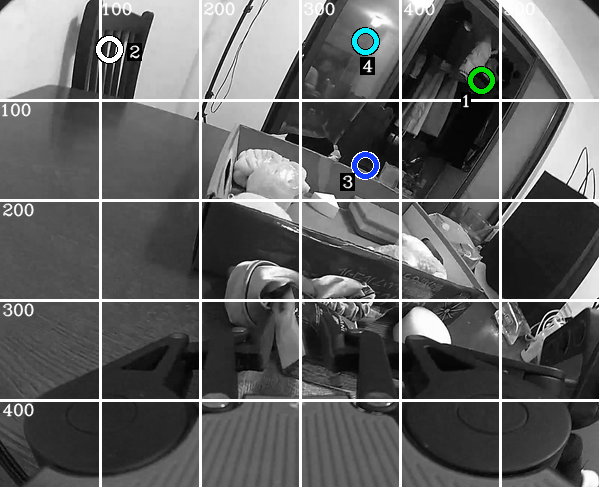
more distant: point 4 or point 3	Point 3.
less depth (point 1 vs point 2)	Point 2.
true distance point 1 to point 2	335.7 cm.
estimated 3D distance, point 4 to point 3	210.3 cm.
